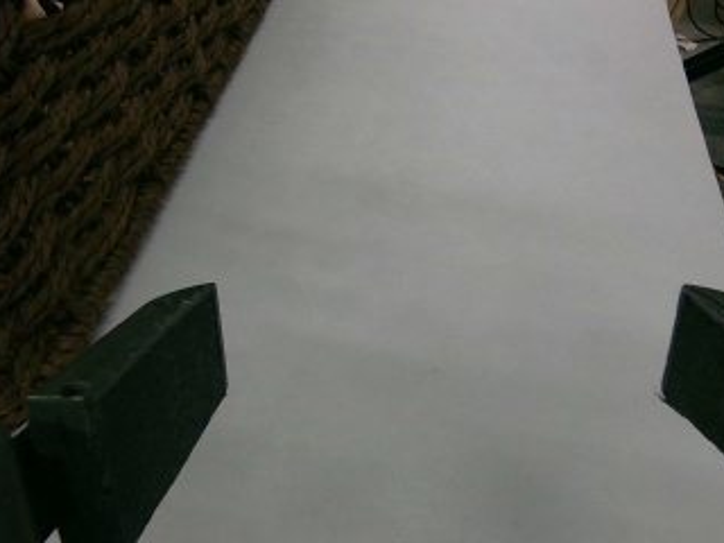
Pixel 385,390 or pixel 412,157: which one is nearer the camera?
Checking pixel 385,390 against pixel 412,157, the one with less depth is pixel 385,390.

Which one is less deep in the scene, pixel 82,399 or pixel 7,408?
When pixel 82,399 and pixel 7,408 are compared by distance to the camera, the closer is pixel 82,399.

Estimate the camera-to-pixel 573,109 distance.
Looking through the camera, pixel 573,109 is about 222 millimeters away.

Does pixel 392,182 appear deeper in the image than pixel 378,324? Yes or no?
yes

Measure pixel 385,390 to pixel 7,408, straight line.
Straight-line distance, pixel 385,390 to pixel 7,408: 97 millimeters.

